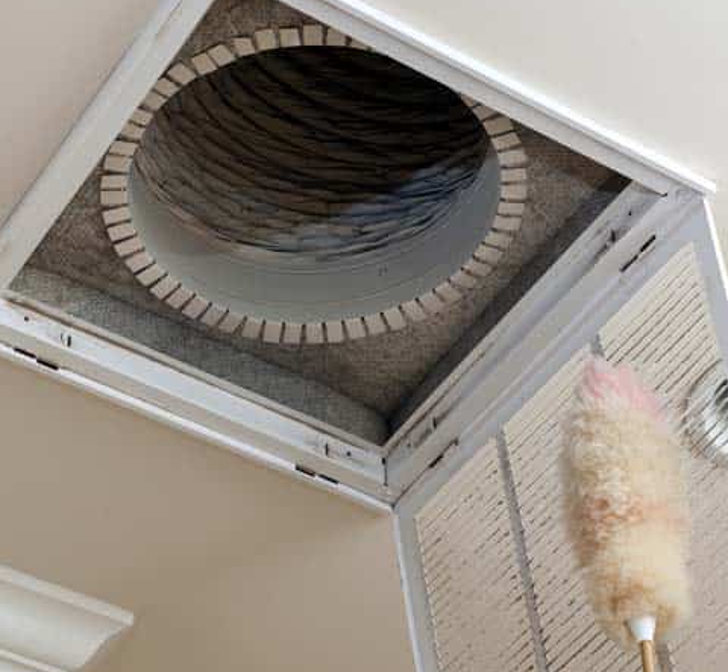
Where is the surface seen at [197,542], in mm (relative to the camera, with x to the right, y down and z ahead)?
(-174, 217, 1875)

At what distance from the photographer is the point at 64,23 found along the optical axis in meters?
1.42

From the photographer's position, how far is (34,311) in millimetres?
1664

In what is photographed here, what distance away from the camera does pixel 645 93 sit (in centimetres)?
149

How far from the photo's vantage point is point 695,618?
4.77 feet

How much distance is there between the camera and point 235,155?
5.48 ft

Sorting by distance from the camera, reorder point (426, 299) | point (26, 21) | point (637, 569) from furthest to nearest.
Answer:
1. point (426, 299)
2. point (26, 21)
3. point (637, 569)

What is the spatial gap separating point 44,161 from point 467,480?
1.64ft

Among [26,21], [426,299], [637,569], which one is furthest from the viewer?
[426,299]

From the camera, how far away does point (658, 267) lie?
60.7 inches

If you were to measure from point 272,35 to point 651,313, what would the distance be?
0.40 metres

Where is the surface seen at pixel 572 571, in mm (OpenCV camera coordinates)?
(183, 206, 1565)

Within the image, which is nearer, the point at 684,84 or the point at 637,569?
the point at 637,569

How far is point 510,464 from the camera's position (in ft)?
5.40

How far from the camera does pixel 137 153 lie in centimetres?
161

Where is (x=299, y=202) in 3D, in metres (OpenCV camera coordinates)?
(-0.06, -0.13, 1.71)

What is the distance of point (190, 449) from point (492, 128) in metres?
0.46

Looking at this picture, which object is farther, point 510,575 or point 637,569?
point 510,575

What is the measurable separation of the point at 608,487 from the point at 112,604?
2.91 ft

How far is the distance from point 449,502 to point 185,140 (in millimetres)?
426

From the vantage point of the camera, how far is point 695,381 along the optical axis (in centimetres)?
149

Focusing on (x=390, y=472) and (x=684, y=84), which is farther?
(x=390, y=472)

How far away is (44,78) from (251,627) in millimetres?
759
